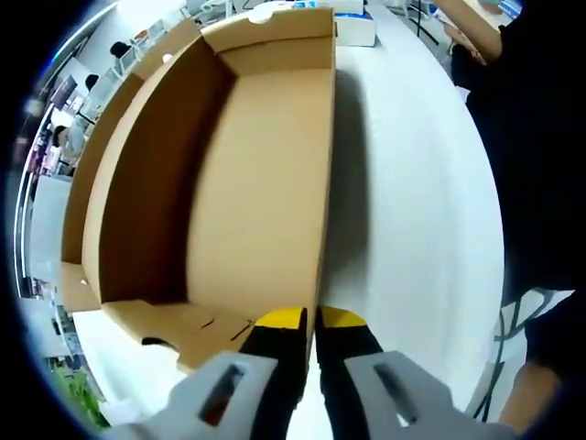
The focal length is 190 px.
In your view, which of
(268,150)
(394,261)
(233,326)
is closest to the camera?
(233,326)

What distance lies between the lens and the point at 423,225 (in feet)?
0.477

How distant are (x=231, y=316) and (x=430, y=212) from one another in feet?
0.640

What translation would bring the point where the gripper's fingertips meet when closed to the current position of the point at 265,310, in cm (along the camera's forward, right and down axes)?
(2.2, -3.2, 2.2)

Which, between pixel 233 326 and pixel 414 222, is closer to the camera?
pixel 233 326

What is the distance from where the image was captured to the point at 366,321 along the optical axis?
13.9 centimetres

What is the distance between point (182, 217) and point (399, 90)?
0.283 metres

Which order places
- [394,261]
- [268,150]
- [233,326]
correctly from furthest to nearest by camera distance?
[268,150] > [394,261] > [233,326]

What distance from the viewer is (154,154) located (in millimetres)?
133

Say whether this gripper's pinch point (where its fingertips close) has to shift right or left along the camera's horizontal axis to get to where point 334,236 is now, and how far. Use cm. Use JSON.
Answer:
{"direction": "right", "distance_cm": 2.4}

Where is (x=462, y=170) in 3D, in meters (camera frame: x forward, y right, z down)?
(0.147, 0.161, -0.055)

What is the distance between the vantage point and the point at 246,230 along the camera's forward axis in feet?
0.515

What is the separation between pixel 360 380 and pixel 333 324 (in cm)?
3.8

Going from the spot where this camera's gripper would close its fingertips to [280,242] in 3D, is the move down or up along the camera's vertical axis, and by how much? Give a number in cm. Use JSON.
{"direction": "up", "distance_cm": 3.5}

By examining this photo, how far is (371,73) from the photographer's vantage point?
7.08 inches

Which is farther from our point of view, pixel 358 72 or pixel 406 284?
pixel 358 72

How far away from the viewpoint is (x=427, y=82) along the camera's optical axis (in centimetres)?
17.0

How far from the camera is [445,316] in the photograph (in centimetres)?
12.8

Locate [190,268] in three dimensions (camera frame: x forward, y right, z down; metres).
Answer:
(0.159, -0.113, 0.044)

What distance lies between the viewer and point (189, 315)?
0.122 m

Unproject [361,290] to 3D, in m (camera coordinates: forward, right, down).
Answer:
(0.144, 0.043, 0.054)

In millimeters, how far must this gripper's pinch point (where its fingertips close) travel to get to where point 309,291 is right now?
21

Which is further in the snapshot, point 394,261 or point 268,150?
point 268,150

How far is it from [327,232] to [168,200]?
0.526 feet

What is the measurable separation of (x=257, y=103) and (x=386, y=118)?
0.138 metres

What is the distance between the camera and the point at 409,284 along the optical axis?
13.9 centimetres

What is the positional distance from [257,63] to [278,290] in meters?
0.253
